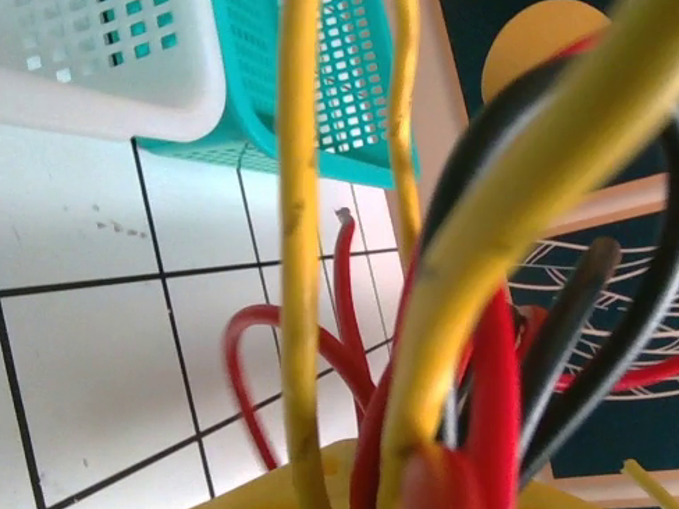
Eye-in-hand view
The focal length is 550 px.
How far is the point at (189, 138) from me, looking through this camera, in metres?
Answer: ~0.237 metres
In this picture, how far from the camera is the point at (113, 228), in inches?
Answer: ~12.5 inches
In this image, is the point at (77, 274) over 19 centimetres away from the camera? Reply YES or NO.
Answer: YES
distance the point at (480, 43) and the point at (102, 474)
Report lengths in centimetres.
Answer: ~65.1 centimetres
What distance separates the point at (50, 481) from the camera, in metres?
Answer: ~0.254 metres
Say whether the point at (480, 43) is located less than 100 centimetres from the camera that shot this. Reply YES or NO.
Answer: YES
